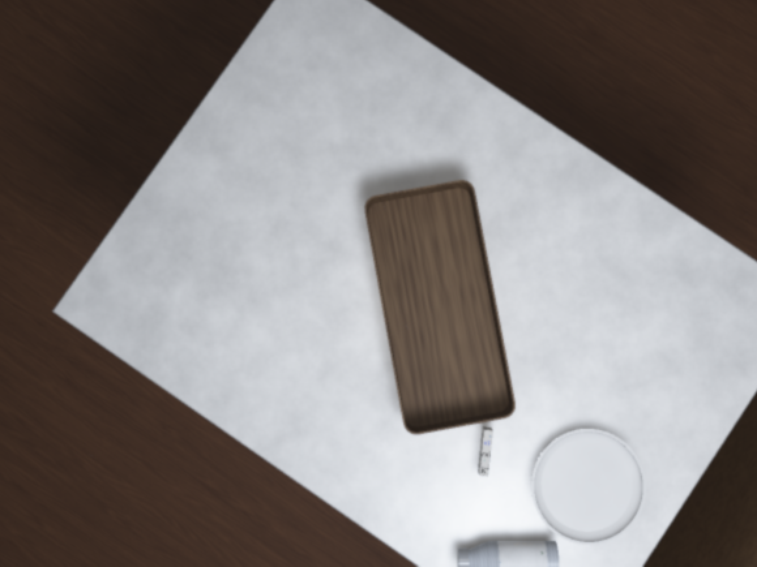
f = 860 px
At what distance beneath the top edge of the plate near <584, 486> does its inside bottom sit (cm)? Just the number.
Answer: 1
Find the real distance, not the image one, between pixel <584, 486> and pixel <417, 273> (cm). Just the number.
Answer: 36
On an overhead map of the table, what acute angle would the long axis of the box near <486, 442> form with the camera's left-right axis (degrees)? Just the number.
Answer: 83
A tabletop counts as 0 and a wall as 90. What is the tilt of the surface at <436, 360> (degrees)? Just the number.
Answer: 0
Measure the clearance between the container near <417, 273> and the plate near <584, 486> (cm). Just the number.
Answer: 7
